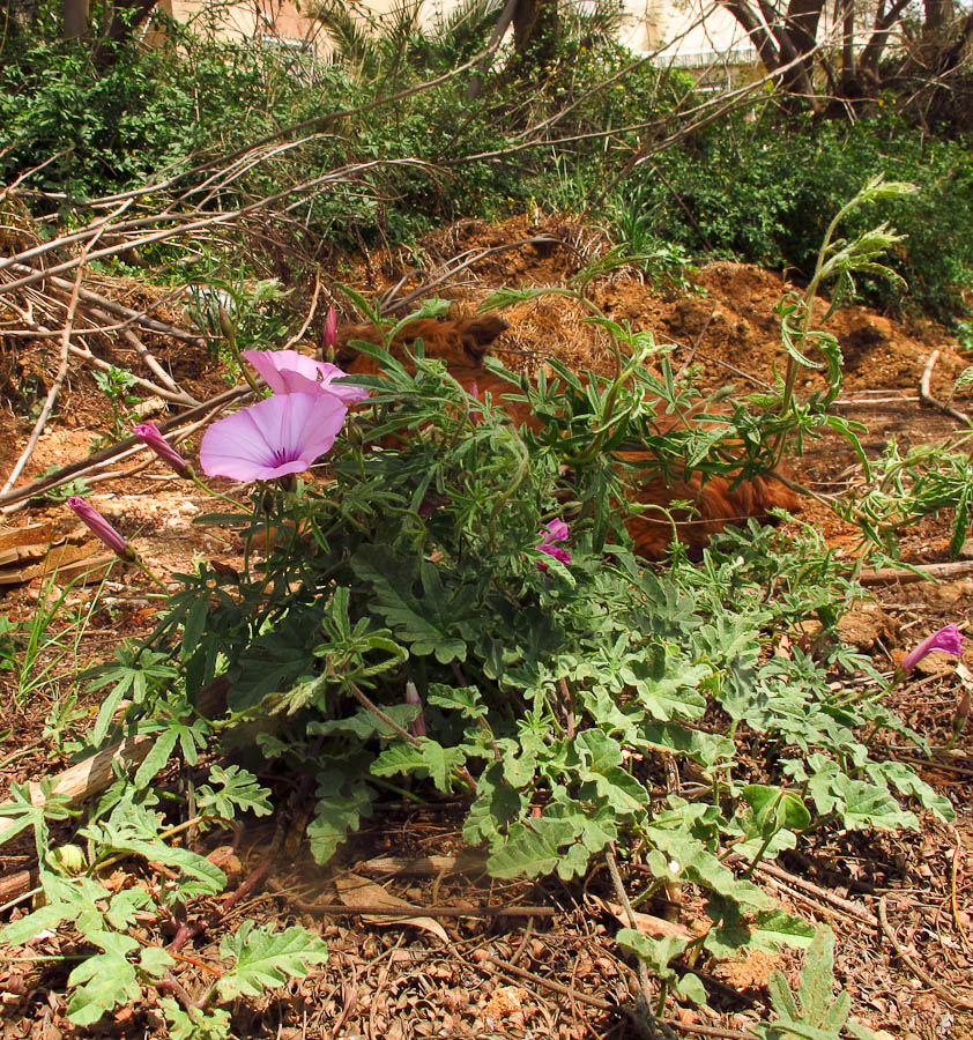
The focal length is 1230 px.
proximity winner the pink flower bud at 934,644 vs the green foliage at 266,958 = The green foliage
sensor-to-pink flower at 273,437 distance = 39.5 centimetres
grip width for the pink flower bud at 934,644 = 1.1 centimetres
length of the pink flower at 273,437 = 4.9 centimetres
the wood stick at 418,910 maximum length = 9.7 centimetres
